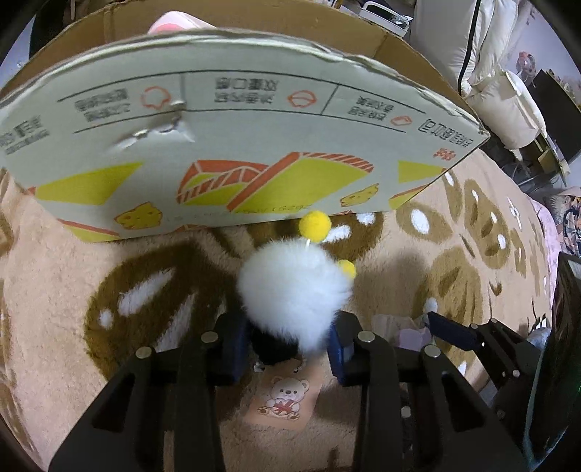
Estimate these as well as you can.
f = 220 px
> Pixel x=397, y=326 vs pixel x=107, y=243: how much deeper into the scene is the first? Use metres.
About 0.040 metres
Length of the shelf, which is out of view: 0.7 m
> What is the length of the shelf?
0.7 m
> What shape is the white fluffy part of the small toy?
It is roughly round, like a ball.
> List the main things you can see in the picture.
Box, white fluffy toy, patterned brown fabric, black gripper
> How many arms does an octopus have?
Eight arms
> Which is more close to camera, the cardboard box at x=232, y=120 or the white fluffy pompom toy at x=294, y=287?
The cardboard box
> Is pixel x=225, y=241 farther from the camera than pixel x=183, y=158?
Yes
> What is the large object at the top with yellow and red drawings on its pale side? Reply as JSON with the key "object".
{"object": "cardboard box"}
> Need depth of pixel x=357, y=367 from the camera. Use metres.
About 0.067 metres
